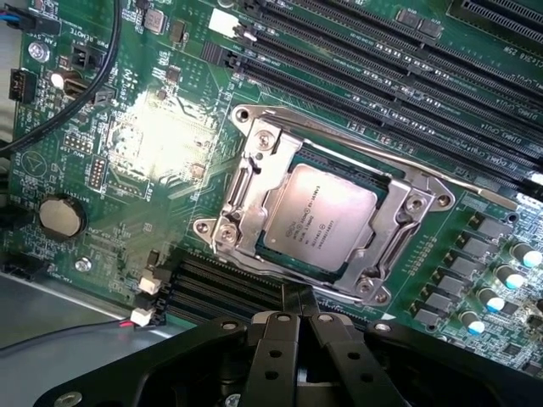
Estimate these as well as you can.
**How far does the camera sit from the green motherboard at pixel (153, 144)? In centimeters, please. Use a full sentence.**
From the lens, the green motherboard at pixel (153, 144) is about 14.6 centimeters away.

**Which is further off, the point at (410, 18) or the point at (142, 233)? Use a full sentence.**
Between the point at (410, 18) and the point at (142, 233), the object deeper in the scene is the point at (142, 233).

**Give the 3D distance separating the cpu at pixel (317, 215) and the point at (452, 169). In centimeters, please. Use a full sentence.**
The actual distance between the cpu at pixel (317, 215) and the point at (452, 169) is close to 5.9 centimeters.

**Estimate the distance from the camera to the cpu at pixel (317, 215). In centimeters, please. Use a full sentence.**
The camera is separated from the cpu at pixel (317, 215) by 14.3 centimeters.

